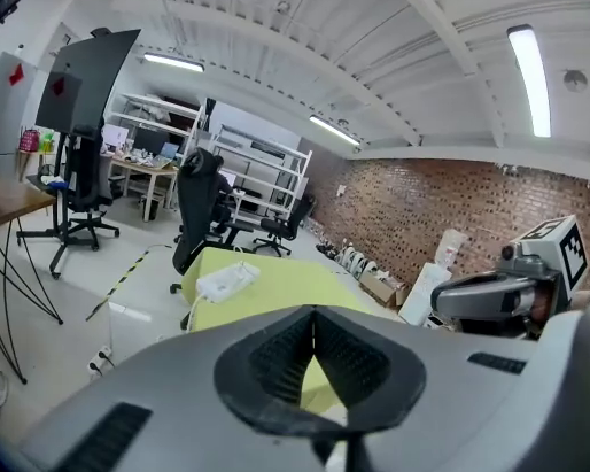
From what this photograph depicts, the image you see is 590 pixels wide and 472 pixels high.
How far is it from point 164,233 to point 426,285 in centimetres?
337.1

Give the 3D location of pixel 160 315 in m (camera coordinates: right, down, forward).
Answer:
(-0.928, 0.556, 0.999)

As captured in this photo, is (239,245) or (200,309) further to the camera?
(239,245)

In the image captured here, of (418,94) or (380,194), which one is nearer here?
(418,94)

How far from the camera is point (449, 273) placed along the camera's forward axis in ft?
5.52

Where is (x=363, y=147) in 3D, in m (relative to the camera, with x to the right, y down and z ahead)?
(1.720, -2.242, 3.853)

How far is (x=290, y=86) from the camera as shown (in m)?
2.52

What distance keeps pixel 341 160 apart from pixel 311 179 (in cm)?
169.1

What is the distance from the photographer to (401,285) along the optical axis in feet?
7.11

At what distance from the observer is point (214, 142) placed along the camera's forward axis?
282.8 cm

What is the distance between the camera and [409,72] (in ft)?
4.06

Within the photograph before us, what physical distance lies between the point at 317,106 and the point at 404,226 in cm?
289.0

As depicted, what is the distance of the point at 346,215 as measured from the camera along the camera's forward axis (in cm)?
399.1

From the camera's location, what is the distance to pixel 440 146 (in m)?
2.04

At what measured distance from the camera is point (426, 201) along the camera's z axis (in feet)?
7.28

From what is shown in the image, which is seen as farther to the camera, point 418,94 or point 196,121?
point 196,121

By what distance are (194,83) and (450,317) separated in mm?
4525

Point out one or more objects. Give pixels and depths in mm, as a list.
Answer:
- strip [226,277]: 501 mm
